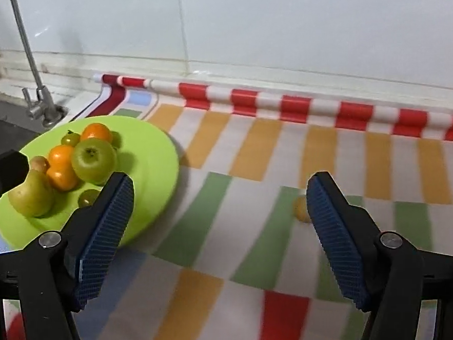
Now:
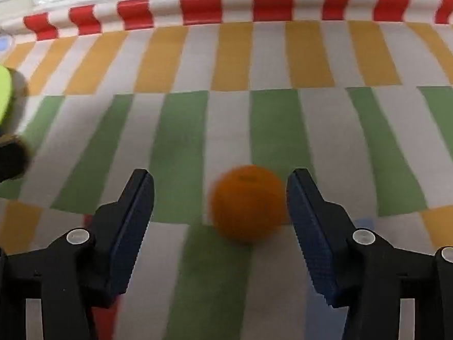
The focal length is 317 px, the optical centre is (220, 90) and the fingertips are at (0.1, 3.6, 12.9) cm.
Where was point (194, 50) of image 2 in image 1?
[346, 154]
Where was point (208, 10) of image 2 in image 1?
[357, 118]
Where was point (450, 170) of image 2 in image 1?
out of view
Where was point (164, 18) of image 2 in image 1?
[318, 118]
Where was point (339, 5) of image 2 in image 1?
out of view
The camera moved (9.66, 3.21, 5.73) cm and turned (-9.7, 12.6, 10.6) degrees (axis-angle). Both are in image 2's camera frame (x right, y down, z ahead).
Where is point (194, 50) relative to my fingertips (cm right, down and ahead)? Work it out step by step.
Same point in image 1: (346, 154)
Lens distortion: too large to triangulate
Depth ~ 30.7 cm
Right of the camera = (x - centre x) * depth / focal length = (194 - 220) * 30.7 / 317 = -2.5 cm
Down from the camera = (y - centre y) * depth / focal length = (50 - 90) * 30.7 / 317 = -3.9 cm
Offset = (right, down, depth) - fingertips = (-2.5, -3.9, 30.7) - (0.1, 3.6, 12.9) = (-2.6, -7.5, 17.8) cm
Between the fingers? no
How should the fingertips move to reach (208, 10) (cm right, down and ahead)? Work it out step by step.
Same point in image 1: (357, 118)
Lens distortion: too large to triangulate
Depth ~ 32.8 cm
Right of the camera ~ -1.3 cm
Down from the camera ~ -8.5 cm
Offset = (right, down, depth) - fingertips = (-1.3, -8.5, 32.8) - (0.1, 3.6, 12.9) = (-1.4, -12.1, 19.9) cm
Between the fingers? no
